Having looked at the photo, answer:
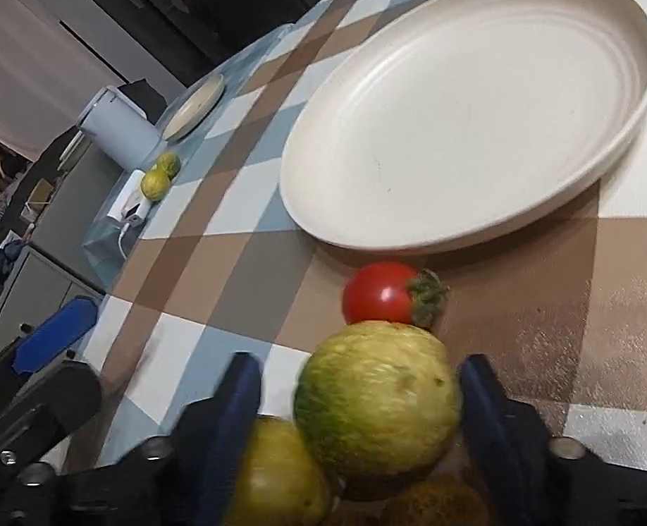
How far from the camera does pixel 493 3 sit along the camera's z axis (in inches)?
8.35

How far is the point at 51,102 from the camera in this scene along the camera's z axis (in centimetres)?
267.2

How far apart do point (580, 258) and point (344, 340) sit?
0.266 ft

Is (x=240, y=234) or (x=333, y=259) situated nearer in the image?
(x=333, y=259)

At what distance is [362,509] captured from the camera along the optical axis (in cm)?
12.4

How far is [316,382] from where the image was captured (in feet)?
0.347

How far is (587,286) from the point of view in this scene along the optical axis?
0.116 metres

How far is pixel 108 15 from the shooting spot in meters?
2.363

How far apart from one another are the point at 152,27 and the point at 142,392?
286.7 cm

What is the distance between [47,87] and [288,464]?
3567 mm

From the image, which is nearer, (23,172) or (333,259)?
(333,259)

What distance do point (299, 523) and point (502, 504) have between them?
0.059 m

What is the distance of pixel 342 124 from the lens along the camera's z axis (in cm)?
25.0

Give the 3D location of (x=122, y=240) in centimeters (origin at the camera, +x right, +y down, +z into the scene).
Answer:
(-38.5, -4.3, 76.4)

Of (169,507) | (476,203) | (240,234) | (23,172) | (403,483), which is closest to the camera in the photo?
(169,507)

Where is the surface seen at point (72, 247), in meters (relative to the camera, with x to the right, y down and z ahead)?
(-0.751, -0.045, 1.135)

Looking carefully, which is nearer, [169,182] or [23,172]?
[169,182]

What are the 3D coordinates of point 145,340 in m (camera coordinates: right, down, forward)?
(-0.128, 0.055, 0.288)

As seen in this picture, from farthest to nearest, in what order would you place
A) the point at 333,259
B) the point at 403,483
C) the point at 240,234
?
the point at 240,234
the point at 333,259
the point at 403,483

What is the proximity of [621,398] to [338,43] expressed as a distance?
379mm

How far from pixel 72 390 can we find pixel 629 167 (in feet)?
0.670

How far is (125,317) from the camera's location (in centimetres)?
33.6

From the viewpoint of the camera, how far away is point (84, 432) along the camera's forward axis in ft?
0.937
